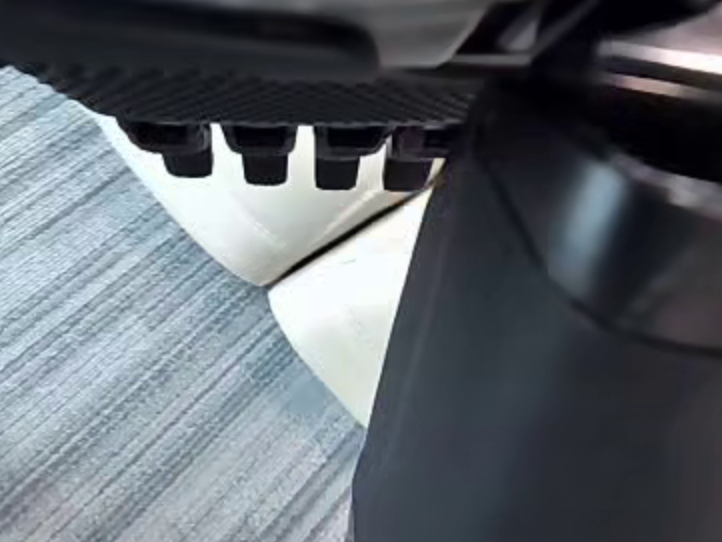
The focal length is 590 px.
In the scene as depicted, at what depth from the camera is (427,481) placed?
65 millimetres

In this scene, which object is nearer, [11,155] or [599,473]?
[599,473]

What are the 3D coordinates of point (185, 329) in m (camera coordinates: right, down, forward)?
(-0.181, 0.060, 0.598)

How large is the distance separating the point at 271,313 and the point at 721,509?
59.3 cm

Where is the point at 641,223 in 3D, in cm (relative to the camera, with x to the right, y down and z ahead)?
(2.1, -0.4, 4.6)

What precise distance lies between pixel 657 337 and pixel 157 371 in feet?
1.932

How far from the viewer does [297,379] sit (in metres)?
0.638

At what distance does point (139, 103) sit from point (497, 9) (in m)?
0.044

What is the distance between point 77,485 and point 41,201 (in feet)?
0.890

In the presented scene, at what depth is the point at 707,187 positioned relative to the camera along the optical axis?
4.6cm

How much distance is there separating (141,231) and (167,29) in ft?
1.915

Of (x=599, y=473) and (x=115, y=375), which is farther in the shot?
(x=115, y=375)

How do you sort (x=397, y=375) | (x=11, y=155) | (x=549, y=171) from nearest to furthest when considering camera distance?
(x=549, y=171)
(x=397, y=375)
(x=11, y=155)

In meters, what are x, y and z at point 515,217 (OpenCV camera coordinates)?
(0.014, -0.005, 0.054)

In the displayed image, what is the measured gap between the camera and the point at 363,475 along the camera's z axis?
0.089 meters

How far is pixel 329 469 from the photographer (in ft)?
2.087

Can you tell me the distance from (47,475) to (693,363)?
60.2 centimetres

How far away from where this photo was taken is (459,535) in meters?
0.062

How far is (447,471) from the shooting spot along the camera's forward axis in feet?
0.204

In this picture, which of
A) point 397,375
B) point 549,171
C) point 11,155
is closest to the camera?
point 549,171

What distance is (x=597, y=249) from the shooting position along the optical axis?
4.8 cm

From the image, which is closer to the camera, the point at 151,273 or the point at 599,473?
the point at 599,473

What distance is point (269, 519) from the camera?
60.5 centimetres
